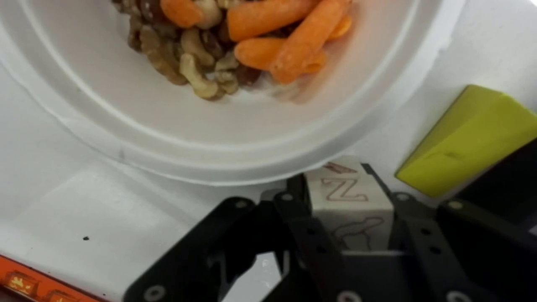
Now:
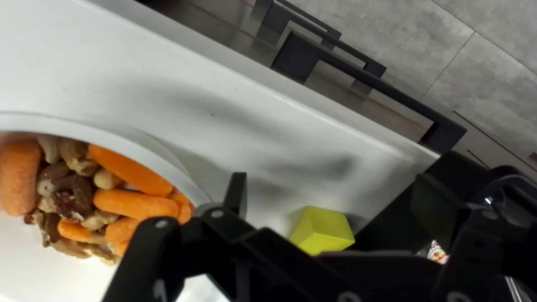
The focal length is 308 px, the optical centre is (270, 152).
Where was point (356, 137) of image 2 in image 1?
out of view
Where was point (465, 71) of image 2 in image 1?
hidden
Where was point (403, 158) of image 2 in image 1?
out of view
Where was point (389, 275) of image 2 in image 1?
on the gripper
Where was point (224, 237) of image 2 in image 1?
on the gripper
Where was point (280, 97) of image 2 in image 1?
out of view
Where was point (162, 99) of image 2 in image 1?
out of view
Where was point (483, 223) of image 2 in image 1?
on the gripper
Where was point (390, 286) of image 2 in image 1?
on the gripper
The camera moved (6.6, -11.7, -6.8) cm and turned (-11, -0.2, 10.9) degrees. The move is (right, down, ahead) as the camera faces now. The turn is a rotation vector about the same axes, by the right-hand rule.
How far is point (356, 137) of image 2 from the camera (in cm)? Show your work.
Match in image 1: out of view, so can't triangulate
Depth ≈ 18.4 cm
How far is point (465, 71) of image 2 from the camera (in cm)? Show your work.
Match in image 1: hidden, so can't triangulate
Depth ≈ 103.1 cm
